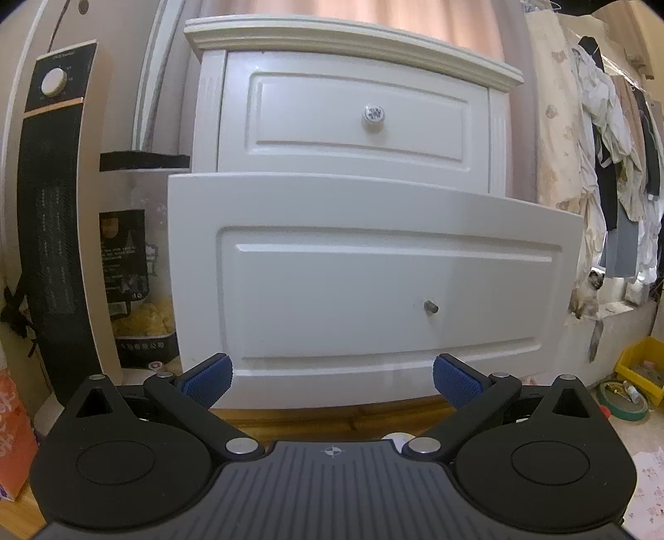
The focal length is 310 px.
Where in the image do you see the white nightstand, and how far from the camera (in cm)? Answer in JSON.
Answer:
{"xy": [353, 124], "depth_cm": 36.8}

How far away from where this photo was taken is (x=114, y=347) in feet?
1.27

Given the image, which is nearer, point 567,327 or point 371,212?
point 371,212

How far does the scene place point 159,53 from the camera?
65.6 cm

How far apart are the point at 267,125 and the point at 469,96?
30.4 cm

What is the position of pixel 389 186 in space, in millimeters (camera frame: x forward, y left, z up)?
(208, -41, 67)

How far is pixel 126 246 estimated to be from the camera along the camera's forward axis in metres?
0.45

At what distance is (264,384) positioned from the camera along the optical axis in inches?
9.15

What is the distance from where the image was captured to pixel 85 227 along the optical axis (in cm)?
29.6

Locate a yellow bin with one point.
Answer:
(641,365)

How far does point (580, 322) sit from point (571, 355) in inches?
6.82

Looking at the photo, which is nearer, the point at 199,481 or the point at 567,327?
the point at 199,481

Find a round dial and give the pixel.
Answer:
(54, 82)

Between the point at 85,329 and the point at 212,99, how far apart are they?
336mm

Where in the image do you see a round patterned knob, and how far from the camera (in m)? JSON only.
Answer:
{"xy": [374, 113], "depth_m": 0.348}

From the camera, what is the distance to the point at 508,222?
0.23 metres

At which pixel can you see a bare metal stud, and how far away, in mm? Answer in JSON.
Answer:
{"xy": [430, 307], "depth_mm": 233}

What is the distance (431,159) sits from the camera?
39.8cm

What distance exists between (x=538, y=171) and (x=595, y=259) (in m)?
0.47

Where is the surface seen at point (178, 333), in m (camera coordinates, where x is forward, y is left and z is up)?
(0.211, 0.115, -0.039)

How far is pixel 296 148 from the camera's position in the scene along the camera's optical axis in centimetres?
36.6

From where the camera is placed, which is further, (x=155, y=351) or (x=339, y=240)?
(x=155, y=351)
